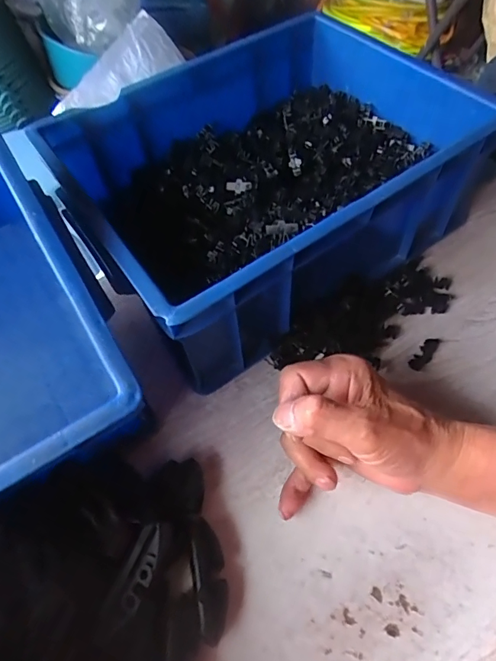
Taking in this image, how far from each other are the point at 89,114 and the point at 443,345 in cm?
38.0

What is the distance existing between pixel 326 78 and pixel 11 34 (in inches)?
41.91

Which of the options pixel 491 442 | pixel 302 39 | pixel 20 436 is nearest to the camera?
pixel 491 442

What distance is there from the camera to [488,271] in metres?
0.428

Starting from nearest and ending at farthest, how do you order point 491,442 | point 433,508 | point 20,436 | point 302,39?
point 491,442 → point 433,508 → point 20,436 → point 302,39

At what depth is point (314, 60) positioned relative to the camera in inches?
19.43

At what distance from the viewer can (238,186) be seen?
44.0 cm

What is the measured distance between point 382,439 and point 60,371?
26.3 centimetres

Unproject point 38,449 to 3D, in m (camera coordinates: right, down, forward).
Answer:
(-0.111, 0.063, 0.244)

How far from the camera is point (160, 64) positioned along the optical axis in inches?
47.54

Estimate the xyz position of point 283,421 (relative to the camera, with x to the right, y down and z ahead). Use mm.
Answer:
(22, 55, 279)

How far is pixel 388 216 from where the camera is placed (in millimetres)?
363

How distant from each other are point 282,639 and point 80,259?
11.13 inches

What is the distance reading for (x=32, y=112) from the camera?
4.099ft

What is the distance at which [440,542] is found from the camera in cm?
31.2

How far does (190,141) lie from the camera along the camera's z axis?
0.465 metres

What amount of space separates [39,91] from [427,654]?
1.479m

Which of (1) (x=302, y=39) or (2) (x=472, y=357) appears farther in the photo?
(1) (x=302, y=39)

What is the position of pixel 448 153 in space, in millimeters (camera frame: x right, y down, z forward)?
(152, -134, 334)

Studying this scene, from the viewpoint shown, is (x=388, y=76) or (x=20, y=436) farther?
(x=388, y=76)

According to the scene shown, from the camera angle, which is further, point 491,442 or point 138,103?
point 138,103

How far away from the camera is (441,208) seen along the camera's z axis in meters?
0.404

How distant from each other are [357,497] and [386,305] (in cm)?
17.2
